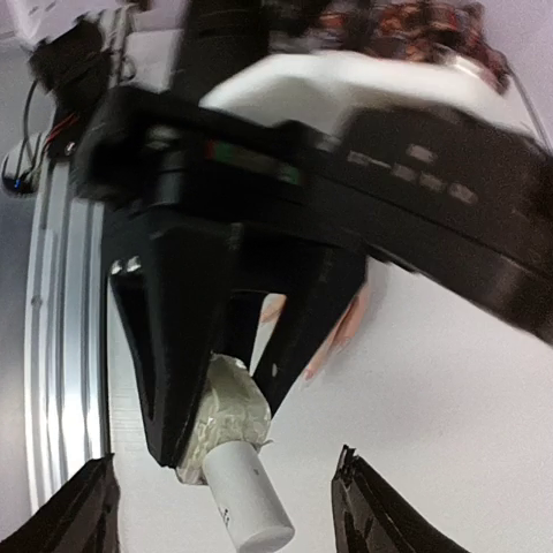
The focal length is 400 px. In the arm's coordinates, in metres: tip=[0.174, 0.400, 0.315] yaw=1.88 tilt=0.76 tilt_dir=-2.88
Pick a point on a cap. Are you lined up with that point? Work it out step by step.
Cap: pixel (252, 507)
Spot straight below the gripper: (235, 474)
Offset right in the picture ~ 0.004 m
Offset up in the picture ~ -0.008 m
Picture right, in the arm's axes = (cos(yaw), sin(yaw)) = (cos(1.88), sin(1.88)) = (-0.304, 0.953)
Picture up, in the arm's axes = (-sin(yaw), cos(yaw)) = (-0.953, -0.304)
Move = offset right * picture right + offset up * picture up = 0.004 * (-0.304, 0.953) + (-0.008) * (-0.953, -0.304) = (0.006, 0.006) m
Target = tip + move = (0.174, 0.400) + (0.006, 0.006) = (0.180, 0.406) m
Distance to move = sqrt(0.006**2 + 0.006**2) = 0.008 m
Lined up (within 0.02 m)? 0.008 < 0.02, so yes
